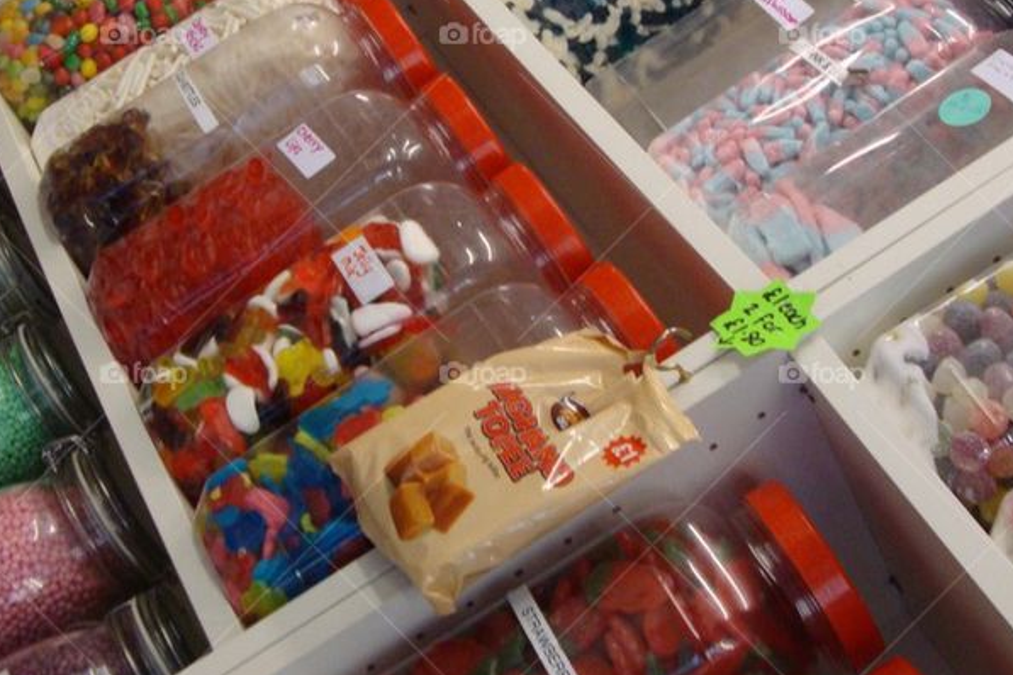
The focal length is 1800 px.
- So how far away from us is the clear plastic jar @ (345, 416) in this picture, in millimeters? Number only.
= 945
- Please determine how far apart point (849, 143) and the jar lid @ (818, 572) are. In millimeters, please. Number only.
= 258
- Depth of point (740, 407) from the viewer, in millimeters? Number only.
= 914
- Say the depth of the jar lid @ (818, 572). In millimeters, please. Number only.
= 860
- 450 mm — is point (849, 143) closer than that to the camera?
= No
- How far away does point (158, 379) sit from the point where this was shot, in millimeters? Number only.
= 1005
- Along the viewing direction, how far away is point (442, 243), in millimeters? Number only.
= 1014
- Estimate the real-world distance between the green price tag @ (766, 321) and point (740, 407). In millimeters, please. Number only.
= 48
